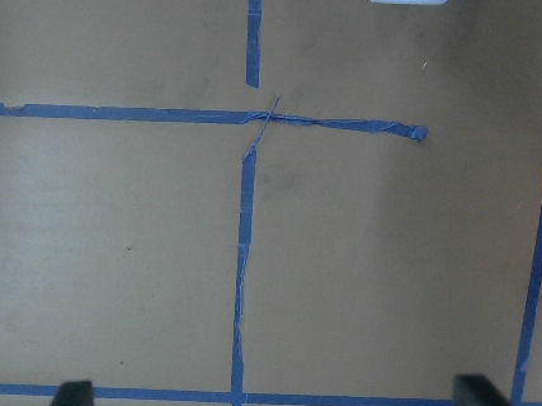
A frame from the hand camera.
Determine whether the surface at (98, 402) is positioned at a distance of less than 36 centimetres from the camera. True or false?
false
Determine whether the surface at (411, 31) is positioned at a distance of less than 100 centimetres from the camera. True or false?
true
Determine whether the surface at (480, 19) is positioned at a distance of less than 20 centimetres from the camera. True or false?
false
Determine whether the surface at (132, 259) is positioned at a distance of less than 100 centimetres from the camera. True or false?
true
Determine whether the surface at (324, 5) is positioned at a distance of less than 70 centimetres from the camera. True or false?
true
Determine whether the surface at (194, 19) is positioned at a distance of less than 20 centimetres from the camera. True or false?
false
